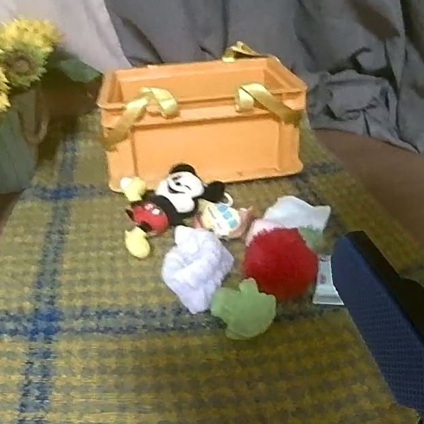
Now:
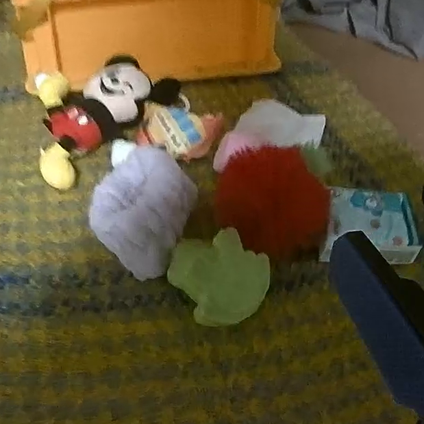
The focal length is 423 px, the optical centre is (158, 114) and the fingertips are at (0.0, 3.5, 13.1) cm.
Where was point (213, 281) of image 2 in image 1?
[238, 310]
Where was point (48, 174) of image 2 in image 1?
[132, 248]
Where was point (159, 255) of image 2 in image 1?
[205, 296]
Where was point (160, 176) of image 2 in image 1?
[208, 247]
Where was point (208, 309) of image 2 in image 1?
[234, 328]
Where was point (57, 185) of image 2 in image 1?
[137, 255]
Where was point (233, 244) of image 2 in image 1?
[252, 288]
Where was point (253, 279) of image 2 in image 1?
[264, 310]
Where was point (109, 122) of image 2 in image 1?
[173, 213]
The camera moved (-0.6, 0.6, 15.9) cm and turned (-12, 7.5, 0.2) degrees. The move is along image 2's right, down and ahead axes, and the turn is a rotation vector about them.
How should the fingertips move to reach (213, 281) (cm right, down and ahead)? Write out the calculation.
Match in image 1: (238, 310)
Lens distortion: too large to triangulate
Depth by eye ≈ 21.9 cm
Right of the camera ≈ 3.0 cm
Down from the camera ≈ 9.2 cm
From the fingertips = (right, down, depth) − fingertips = (3.0, 9.2, 21.9) − (0.0, 3.5, 13.1) = (3.0, 5.7, 8.8) cm
Would closing now pinch that exact spot? no
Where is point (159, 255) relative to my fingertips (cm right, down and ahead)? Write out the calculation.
Match in image 1: (205, 296)
Lens distortion: too large to triangulate
Depth by eye ≈ 24.4 cm
Right of the camera ≈ 0.0 cm
Down from the camera ≈ 8.5 cm
From the fingertips = (right, down, depth) − fingertips = (0.0, 8.5, 24.4) − (0.0, 3.5, 13.1) = (0.0, 5.0, 11.3) cm
Would closing now pinch that exact spot? no
